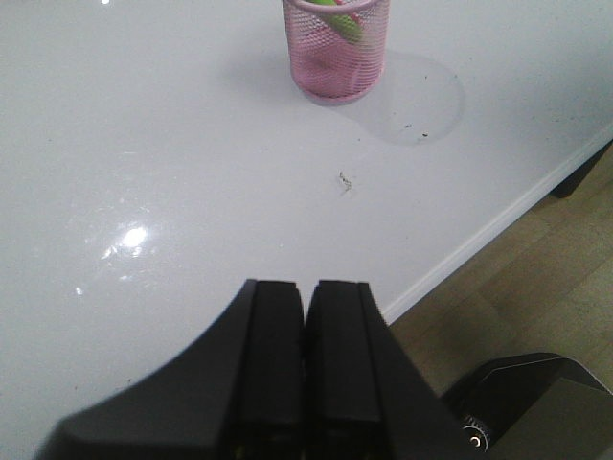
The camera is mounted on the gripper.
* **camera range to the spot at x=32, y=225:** 367 mm.
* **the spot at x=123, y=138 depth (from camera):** 396 mm.
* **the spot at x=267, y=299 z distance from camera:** 106 mm.
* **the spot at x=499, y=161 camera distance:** 358 mm.
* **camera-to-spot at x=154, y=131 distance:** 396 mm.
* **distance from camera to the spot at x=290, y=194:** 361 mm.
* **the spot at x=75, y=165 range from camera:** 388 mm.
